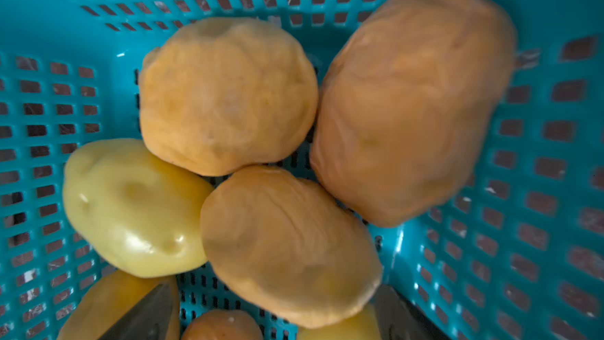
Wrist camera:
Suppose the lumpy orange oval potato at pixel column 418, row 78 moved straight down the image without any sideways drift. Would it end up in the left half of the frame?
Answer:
no
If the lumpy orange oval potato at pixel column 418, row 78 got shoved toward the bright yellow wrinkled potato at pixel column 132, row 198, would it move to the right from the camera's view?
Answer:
no
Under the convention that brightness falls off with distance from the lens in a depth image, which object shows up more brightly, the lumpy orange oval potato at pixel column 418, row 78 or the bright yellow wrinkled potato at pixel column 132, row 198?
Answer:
the lumpy orange oval potato
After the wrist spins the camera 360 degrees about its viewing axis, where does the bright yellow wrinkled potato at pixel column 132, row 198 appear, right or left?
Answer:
left
